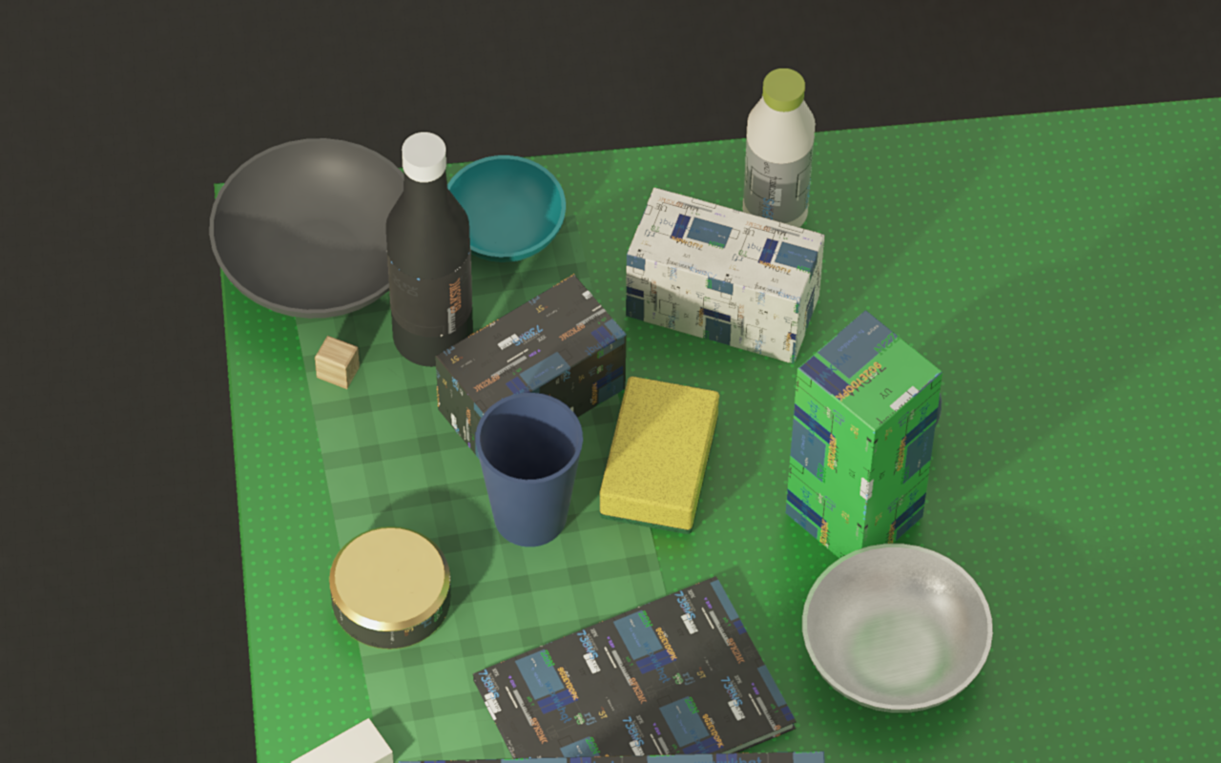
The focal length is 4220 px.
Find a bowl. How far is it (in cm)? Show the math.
Position in the image: (897, 628)
Opposite edges: (833, 564), (960, 690)
Apparent size = √((960 − 833)² + (690 − 564)²) = 179 px
Actual size ≈ 12.8 cm
Depth = focal length × actual size / apparent size = 4220 × 12.8 / 179 = 301.8 cm
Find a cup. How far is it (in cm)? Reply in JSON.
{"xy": [529, 465], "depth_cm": 303.7}
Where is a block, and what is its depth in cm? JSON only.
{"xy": [337, 361], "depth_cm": 308.0}
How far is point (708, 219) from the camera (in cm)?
308.9
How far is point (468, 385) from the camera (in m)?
3.02
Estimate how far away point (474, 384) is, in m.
3.02
